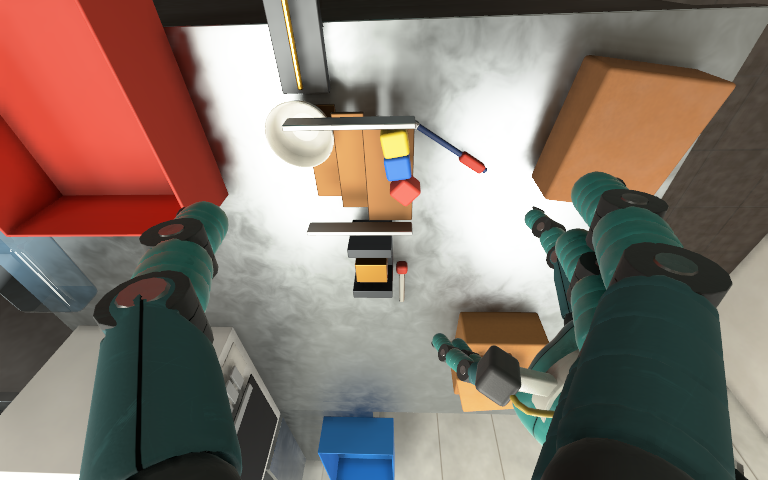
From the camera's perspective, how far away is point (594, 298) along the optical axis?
0.10 metres

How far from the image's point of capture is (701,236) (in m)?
1.73

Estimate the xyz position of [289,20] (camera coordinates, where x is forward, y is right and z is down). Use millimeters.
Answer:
(426, -122, -284)

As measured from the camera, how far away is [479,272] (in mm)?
764

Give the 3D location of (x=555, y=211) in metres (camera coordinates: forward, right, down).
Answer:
(0.648, 0.338, -0.056)

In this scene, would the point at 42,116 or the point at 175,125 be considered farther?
the point at 42,116

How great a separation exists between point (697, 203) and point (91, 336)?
8.172 feet

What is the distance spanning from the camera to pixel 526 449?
1.70m

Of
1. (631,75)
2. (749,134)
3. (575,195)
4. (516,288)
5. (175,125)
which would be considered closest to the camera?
(575,195)

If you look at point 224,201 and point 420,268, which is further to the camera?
point 420,268

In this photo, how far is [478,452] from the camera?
170.0cm

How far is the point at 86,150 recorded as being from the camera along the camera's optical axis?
0.59m

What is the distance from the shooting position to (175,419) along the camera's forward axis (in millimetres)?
52

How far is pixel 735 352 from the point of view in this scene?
1.87 m

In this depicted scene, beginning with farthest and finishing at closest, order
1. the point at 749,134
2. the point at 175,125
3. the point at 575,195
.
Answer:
the point at 749,134 > the point at 175,125 > the point at 575,195

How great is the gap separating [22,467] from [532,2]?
55.39 inches

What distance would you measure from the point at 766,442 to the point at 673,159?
2275 millimetres

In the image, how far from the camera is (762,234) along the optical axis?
67.42 inches

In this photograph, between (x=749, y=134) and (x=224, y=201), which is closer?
(x=224, y=201)

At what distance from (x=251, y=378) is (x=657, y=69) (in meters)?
1.19

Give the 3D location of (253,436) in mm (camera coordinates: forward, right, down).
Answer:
(1050, -417, 627)

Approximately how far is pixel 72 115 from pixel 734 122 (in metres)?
2.14

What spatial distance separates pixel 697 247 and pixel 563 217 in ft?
5.75
